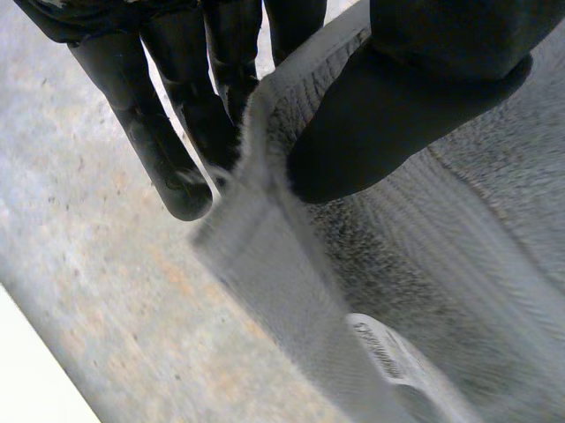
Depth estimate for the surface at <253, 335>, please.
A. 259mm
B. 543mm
B
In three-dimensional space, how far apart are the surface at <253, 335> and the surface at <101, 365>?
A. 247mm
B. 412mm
A
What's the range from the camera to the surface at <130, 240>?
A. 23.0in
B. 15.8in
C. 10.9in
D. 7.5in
A
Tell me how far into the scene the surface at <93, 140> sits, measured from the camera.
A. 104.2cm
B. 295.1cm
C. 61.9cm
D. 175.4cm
C
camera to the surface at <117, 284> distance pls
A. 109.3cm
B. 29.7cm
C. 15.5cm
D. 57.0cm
D
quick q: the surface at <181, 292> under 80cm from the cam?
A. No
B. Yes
B
